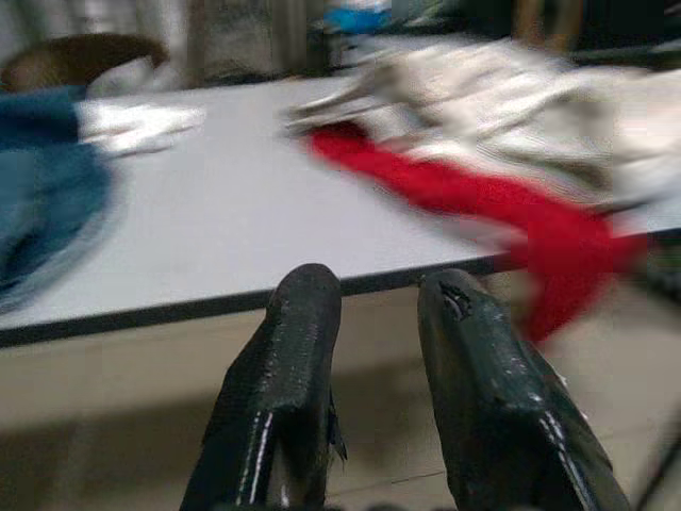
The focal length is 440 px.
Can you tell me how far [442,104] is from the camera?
46.1cm

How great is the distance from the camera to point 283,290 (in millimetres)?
83

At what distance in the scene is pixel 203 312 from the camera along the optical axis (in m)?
0.26

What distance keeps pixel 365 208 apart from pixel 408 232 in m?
0.05

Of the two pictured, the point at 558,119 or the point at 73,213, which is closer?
the point at 73,213

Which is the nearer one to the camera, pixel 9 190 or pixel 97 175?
pixel 9 190

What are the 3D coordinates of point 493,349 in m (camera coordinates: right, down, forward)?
(0.022, 0.014, 0.064)

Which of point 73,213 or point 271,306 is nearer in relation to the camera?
point 271,306

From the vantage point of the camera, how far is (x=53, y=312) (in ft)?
0.78

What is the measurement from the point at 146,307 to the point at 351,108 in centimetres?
36.1

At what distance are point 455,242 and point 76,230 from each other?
0.866 feet

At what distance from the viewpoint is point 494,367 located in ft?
0.20

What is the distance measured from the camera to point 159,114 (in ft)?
1.89

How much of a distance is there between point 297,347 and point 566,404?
3.9 centimetres

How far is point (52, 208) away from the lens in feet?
0.96

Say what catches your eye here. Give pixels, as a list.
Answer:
- table [213,224]

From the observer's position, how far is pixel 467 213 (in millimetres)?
329

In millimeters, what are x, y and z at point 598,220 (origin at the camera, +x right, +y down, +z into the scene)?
(186, -26, 315)
